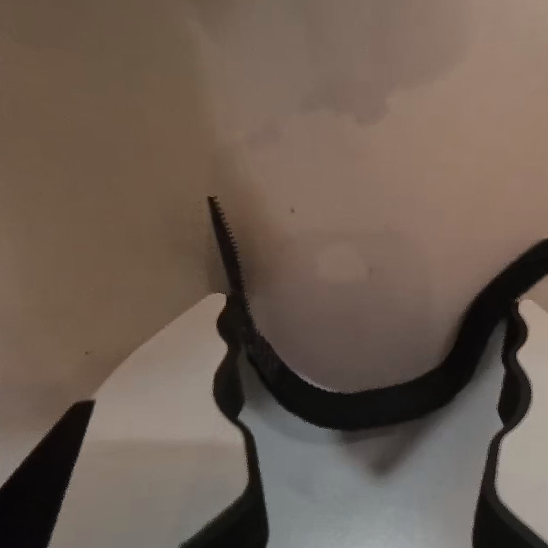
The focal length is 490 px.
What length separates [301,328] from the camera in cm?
14.9

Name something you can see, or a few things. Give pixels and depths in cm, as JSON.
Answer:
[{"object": "black hook-and-loop strap", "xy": [359, 407], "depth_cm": 14.7}]

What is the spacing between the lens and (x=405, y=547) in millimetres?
150

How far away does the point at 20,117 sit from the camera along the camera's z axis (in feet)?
0.525

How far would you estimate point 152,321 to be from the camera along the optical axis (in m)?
0.160
